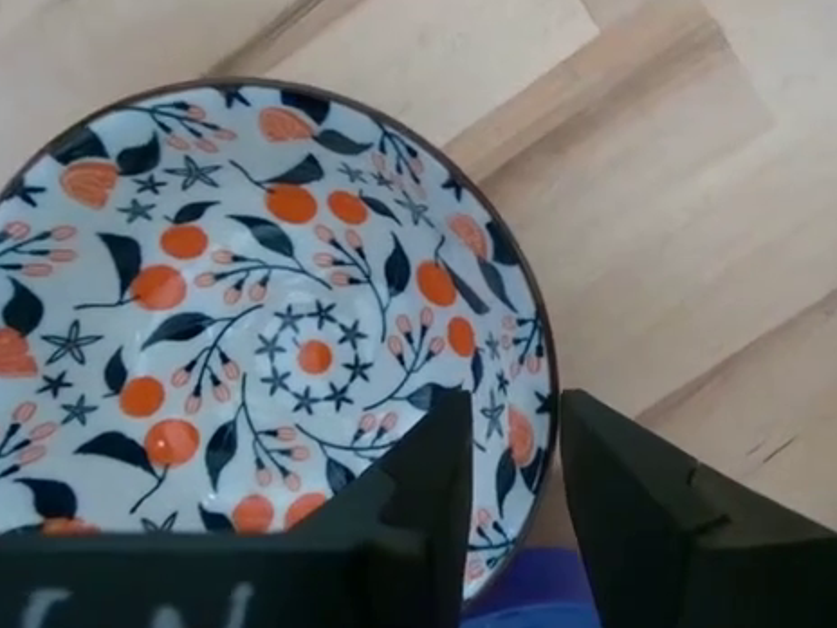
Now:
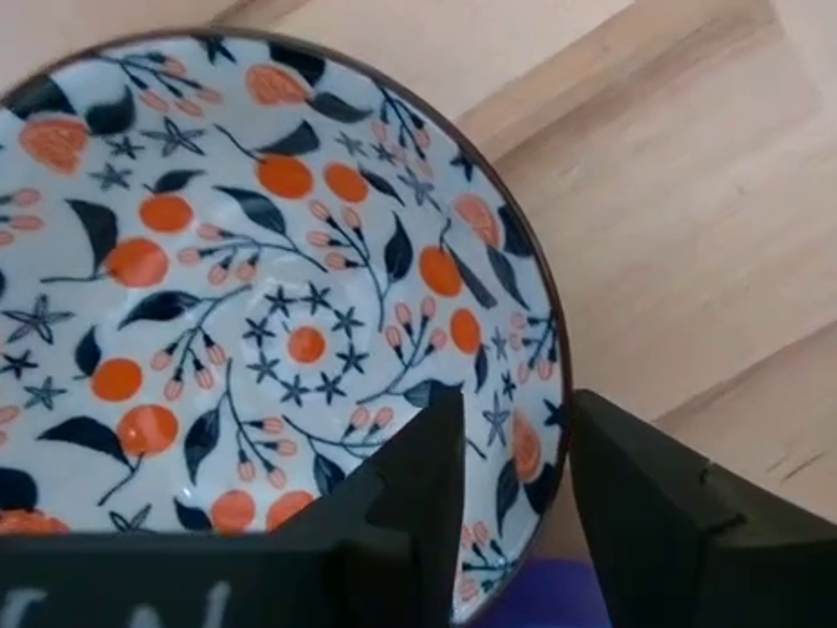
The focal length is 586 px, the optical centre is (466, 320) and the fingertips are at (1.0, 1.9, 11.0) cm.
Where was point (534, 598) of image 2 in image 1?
[534, 579]
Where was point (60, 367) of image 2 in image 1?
[91, 386]
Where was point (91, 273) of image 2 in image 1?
[117, 299]
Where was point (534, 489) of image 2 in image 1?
[529, 472]
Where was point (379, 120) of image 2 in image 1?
[378, 151]
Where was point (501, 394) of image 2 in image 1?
[496, 391]
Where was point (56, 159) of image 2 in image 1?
[90, 197]
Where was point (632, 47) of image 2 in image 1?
[600, 74]
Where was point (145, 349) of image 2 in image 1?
[166, 367]
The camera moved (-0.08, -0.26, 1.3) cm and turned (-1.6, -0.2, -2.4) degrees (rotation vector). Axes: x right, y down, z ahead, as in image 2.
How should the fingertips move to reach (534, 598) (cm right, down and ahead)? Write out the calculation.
Same point in image 1: (534, 579)
Lens distortion: small
With the camera's turn undone = (534, 579) rotated by (1.6, 0.2, 2.4) degrees = (525, 562)
Shift in y = 562 - 598 = -36 px
Pixels from centre = 562 - 320 = 242 px
Depth = (focal length * move down - pixels from centre * move ahead) / shift = (586 * (-0.26) - 242 * 1.3) / (-36) = (-152.36 - 314.6) / (-36) = -466.96 / (-36) = 13.0 cm
Right of the camera = (x - centre x) * depth / focal length = (534 - 466) * 13.0 / 586 = 1.5 cm
Down from the camera = (y - centre y) * depth / focal length = (598 - 320) * 13.0 / 586 = 6.2 cm
From the fingertips = (right, down, depth) - fingertips = (1.5, 6.2, 13.0) - (1.0, 1.9, 11.0) = (0.5, 4.3, 2.0) cm
Between the fingers? no
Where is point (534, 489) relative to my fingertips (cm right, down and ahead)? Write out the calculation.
Same point in image 1: (529, 472)
Lens distortion: small
With the camera's turn undone = (529, 472) rotated by (1.6, 0.2, 2.4) degrees = (525, 457)
Shift in y = 457 - 489 = -32 px
Pixels from centre = 457 - 320 = 137 px
Depth = (focal length * move down - pixels from centre * move ahead) / shift = (586 * (-0.26) - 137 * 1.3) / (-32) = (-152.36 - 178.1) / (-32) = -330.46 / (-32) = 10.3 cm
Right of the camera = (x - centre x) * depth / focal length = (534 - 466) * 10.3 / 586 = 1.2 cm
Down from the camera = (y - centre y) * depth / focal length = (489 - 320) * 10.3 / 586 = 3.0 cm
From the fingertips = (right, down, depth) - fingertips = (1.2, 3.0, 10.3) - (1.0, 1.9, 11.0) = (0.2, 1.1, -0.7) cm
Between the fingers? yes
